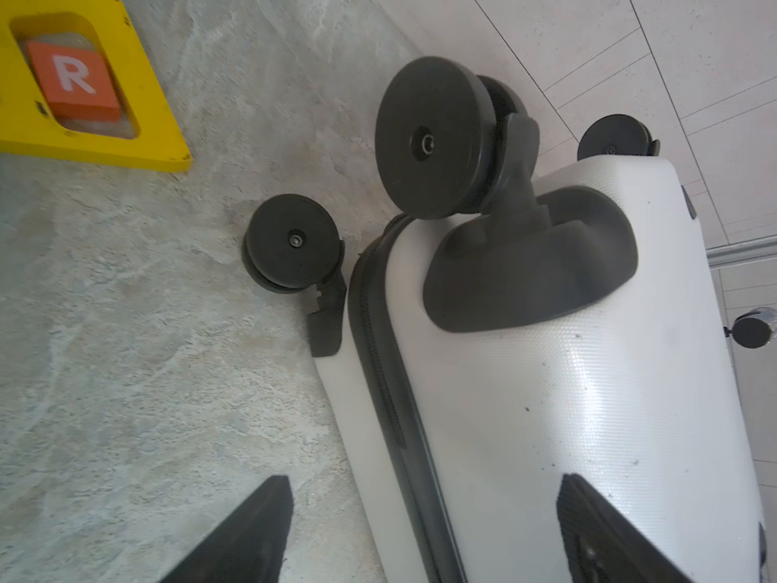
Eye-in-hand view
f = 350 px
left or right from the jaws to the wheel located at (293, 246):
left
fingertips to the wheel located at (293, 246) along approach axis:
14.6 cm
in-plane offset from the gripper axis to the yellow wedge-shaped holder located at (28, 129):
19.8 cm left and 7.5 cm up
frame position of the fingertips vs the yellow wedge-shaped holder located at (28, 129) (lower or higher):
lower
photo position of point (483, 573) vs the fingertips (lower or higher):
lower
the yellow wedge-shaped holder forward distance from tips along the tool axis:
12.1 cm
